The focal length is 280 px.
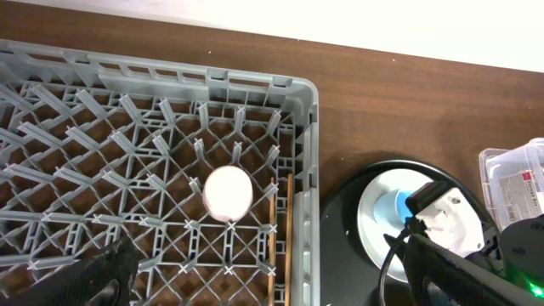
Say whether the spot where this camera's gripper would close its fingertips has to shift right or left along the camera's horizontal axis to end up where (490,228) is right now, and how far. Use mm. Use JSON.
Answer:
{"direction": "right", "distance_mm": 227}

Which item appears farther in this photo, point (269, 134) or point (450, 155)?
point (450, 155)

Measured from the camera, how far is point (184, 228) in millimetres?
412

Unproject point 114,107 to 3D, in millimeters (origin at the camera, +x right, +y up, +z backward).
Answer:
(-254, 74, -440)

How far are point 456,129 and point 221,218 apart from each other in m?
0.510

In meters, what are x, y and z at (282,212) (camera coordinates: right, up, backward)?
(0.016, -0.092, -0.436)

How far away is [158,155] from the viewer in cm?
43.1

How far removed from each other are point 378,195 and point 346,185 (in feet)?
0.191

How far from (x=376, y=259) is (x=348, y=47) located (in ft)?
1.369

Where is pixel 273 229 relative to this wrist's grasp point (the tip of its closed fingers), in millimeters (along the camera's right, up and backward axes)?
(2, -77, -311)

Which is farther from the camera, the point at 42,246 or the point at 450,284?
the point at 42,246

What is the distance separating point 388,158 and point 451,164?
136mm

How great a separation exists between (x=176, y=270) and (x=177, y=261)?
0.043ft

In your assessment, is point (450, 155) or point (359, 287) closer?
point (359, 287)

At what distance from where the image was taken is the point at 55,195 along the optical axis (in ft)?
1.291

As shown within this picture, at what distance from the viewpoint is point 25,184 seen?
1.278 feet

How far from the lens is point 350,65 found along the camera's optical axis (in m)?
0.565

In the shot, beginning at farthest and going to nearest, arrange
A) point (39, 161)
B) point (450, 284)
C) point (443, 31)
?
point (443, 31) > point (39, 161) > point (450, 284)

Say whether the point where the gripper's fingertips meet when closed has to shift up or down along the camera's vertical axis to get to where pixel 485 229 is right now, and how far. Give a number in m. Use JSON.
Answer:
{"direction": "down", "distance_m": 0.046}

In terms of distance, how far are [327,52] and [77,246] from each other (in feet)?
1.775

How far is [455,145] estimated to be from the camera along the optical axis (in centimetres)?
55.1

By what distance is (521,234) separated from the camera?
0.210m

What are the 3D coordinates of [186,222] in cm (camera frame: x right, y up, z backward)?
(-12.4, -9.9, -39.7)

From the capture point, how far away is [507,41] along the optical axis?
0.553 meters

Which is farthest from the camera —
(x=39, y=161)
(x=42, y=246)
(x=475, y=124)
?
(x=475, y=124)

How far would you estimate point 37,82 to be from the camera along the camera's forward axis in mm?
432

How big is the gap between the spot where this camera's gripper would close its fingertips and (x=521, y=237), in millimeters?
223
